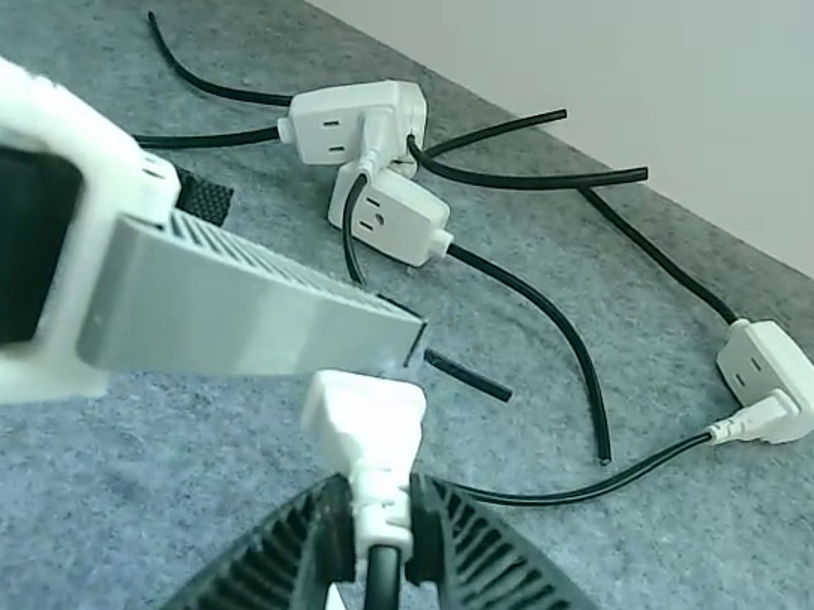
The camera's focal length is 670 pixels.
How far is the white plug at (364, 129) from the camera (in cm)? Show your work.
Actual span ≈ 6.8 cm
Edges: (282, 139), (425, 123)
Span in the image = √((425 - 282)² + (139 - 123)²) = 144 px
Depth = focal length × actual span / span in the image = 670 × 6.8 / 144 = 31.6 cm
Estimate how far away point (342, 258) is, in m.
0.293
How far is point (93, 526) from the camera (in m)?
0.188
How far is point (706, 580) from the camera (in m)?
0.235
